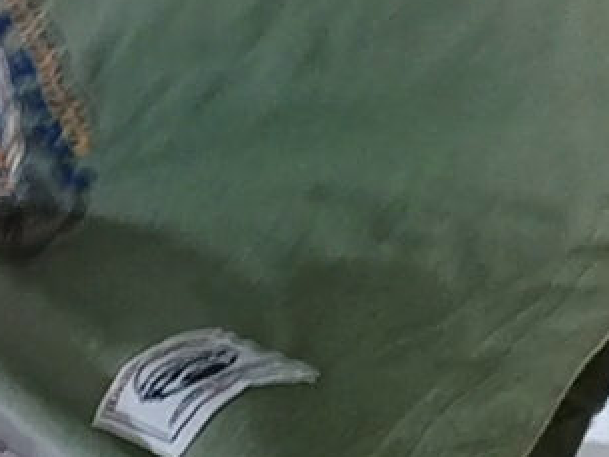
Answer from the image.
| pixel (395, 209) z distance from camera (meters) | 0.22 |
| pixel (259, 121) z distance from camera (meters) | 0.24 |
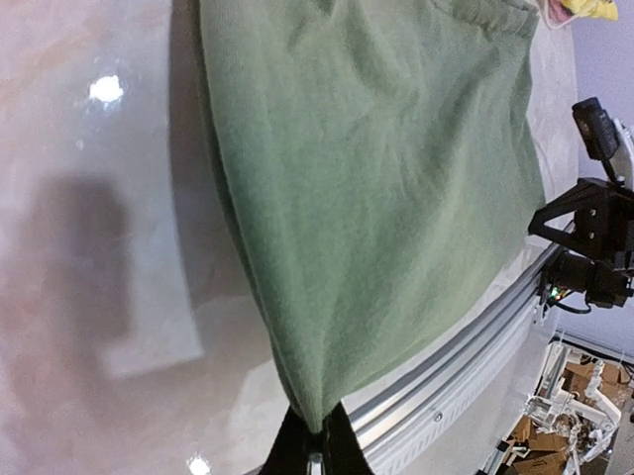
| pixel (527, 255) z distance from camera (meters) | 0.36 |
| pixel (176, 208) z distance from camera (meters) | 0.11 |
